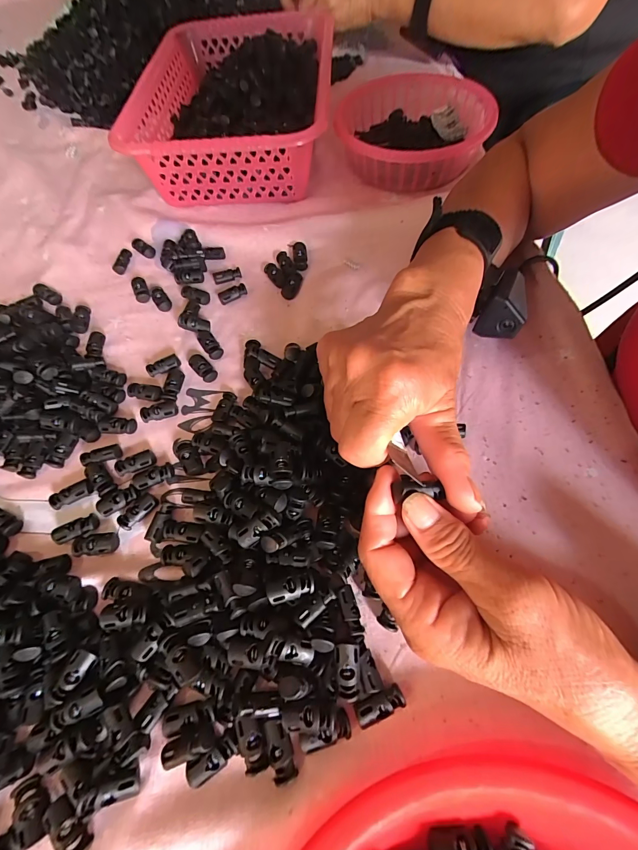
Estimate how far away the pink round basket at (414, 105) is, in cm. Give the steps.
Opposite edges: (333, 122), (497, 122)
Actual size ≈ 19.0 cm
Size in pixels = 497 - 333 = 164 px
Focal length ≈ 350 px
Depth = focal length · actual size / size in pixels = 350 · 19.0 / 164 = 40.5 cm
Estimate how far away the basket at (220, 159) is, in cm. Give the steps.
Opposite edges: (112, 126), (326, 126)
Actual size ≈ 26.3 cm
Size in pixels = 326 - 112 = 214 px
Depth = focal length · actual size / size in pixels = 350 · 26.3 / 214 = 43.0 cm
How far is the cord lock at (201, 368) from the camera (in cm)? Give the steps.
Opposite edges: (190, 355), (215, 380)
Actual size ≈ 3.0 cm
Size in pixels = √((215 - 190)² + (380 - 355)²) = 35 px
Depth = focal length · actual size / size in pixels = 350 · 3.0 / 35 = 30.0 cm
